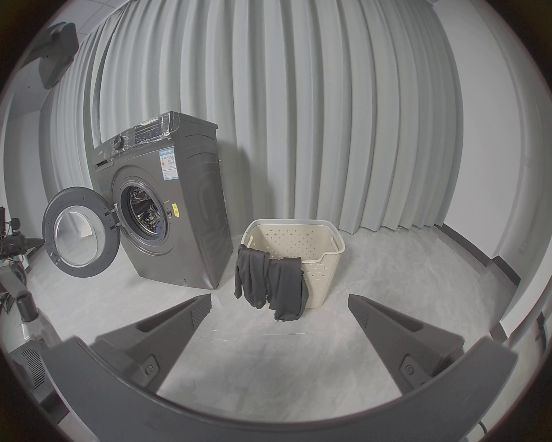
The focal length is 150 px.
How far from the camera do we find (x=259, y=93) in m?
0.792

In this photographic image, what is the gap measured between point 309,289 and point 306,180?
0.734 metres

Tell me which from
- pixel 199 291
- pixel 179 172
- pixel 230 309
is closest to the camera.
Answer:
pixel 179 172

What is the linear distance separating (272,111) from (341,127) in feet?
1.521

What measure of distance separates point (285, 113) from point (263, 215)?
742 millimetres

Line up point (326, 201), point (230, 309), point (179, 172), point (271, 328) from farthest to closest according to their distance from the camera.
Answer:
point (326, 201), point (230, 309), point (271, 328), point (179, 172)

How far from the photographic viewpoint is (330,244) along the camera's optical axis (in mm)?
655

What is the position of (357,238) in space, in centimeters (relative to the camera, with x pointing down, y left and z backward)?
(15.3, -67.8, -116.2)

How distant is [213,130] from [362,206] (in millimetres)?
1176

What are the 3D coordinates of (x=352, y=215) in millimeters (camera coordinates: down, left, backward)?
(-44, -620, -1137)

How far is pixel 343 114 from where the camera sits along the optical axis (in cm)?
80.5

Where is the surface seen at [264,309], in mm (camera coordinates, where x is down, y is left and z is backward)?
(424, 57, -650)

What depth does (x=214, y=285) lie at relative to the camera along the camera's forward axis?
724mm

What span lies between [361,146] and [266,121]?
694mm

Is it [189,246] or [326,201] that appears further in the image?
[326,201]

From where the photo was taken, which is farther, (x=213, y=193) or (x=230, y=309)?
(x=213, y=193)

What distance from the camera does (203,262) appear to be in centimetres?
64.1

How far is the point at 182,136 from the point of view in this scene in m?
0.444

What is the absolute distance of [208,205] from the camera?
687 mm

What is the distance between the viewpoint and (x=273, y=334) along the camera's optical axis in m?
0.534

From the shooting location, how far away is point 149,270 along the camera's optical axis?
2.302 ft

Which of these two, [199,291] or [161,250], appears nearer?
[161,250]

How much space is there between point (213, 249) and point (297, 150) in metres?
0.837
